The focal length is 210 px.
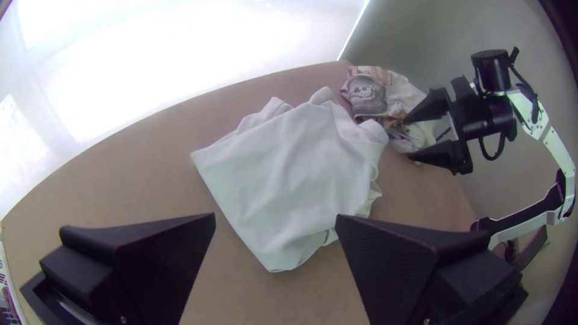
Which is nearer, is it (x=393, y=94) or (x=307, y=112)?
(x=307, y=112)

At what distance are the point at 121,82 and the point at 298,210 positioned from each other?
56.4cm

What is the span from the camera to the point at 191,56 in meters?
0.527

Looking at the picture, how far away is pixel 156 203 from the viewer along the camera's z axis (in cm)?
28.4

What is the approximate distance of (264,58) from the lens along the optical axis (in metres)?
0.714

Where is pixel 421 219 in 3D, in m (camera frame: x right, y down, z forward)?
(0.344, 0.125, 0.388)

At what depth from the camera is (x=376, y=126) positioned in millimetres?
334

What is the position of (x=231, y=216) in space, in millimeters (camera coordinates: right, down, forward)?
(-59, 69, 278)

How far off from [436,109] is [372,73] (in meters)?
0.280

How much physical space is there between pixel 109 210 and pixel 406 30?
4.379 ft

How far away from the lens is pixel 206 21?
1.486 feet

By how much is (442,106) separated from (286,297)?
390mm

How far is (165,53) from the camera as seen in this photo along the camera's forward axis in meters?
0.459

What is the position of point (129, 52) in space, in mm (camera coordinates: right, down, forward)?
(-372, -294, 377)

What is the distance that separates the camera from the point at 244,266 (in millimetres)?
272

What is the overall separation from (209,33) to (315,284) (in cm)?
65.8

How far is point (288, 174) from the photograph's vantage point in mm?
297

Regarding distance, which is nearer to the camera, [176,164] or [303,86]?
[176,164]

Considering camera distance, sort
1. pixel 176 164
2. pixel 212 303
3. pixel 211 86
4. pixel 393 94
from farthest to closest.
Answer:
1. pixel 211 86
2. pixel 393 94
3. pixel 176 164
4. pixel 212 303

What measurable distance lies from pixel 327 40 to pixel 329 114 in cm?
68.1

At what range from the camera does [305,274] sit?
0.934ft

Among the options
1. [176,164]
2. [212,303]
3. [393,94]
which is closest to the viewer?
[212,303]

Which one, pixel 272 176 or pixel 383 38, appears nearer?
pixel 272 176
